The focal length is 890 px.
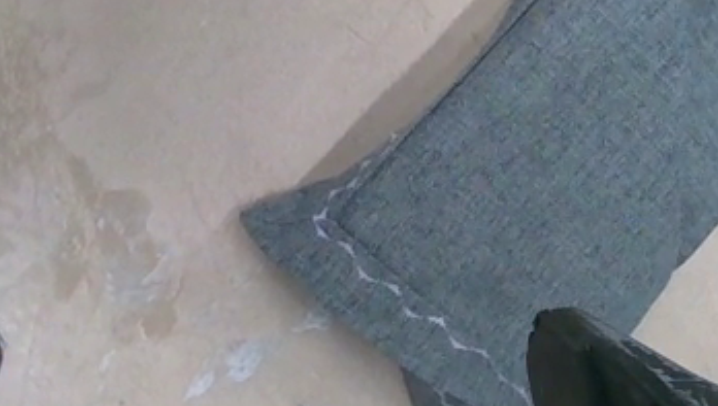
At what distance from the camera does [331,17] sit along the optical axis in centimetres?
34.0

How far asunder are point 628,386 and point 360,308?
203mm

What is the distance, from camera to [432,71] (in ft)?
1.16

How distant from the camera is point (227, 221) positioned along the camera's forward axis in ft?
1.10

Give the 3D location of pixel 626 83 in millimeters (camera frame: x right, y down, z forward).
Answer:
(101, -46, 340)

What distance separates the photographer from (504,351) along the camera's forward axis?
13.52 inches

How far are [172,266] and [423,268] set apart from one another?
93 millimetres

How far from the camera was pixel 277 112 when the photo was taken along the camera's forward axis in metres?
0.34

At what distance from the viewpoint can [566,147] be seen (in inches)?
13.41

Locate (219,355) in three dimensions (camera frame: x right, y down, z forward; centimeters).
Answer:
(-5.4, 5.8, 33.8)

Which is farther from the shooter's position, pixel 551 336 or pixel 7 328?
pixel 7 328

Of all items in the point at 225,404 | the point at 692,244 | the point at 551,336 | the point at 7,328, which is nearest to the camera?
the point at 551,336

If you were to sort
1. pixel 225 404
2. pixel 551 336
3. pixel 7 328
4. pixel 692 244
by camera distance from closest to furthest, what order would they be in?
1. pixel 551 336
2. pixel 7 328
3. pixel 225 404
4. pixel 692 244

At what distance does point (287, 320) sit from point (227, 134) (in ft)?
0.25

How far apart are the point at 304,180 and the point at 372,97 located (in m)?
0.04

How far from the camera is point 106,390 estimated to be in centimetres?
32.7

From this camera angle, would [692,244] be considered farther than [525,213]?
Yes

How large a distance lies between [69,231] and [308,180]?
0.09 m

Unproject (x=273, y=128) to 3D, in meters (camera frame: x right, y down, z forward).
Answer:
(-0.033, -0.028, 0.337)

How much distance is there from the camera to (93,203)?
12.62 inches

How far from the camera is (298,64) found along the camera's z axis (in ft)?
1.11

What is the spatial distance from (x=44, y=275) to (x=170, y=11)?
10.7 centimetres
